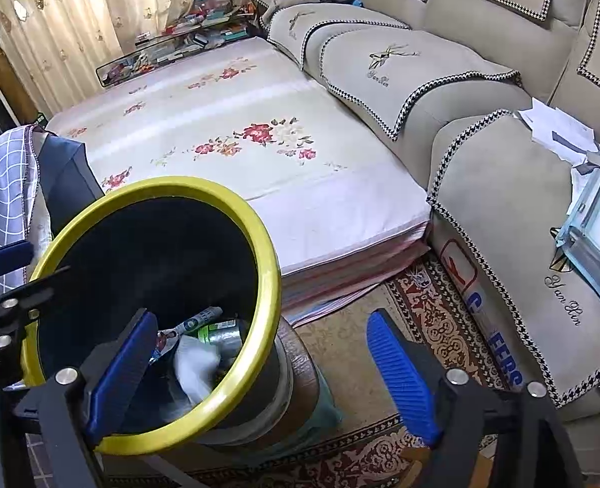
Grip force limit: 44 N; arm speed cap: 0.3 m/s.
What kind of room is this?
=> A home living room
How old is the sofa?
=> Can't tell from the photo
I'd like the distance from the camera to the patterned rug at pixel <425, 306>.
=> 85.4 cm
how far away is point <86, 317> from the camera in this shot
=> 25.6 cm
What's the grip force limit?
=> The grip force limit is 44 N.
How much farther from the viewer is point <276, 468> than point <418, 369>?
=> 54.5 cm
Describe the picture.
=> Blue-padded gripper jaws are near a dark bin with a yellow rim holding some litter, beside a cloth-covered table with a floral pattern and a beige sofa on a patterned rug.
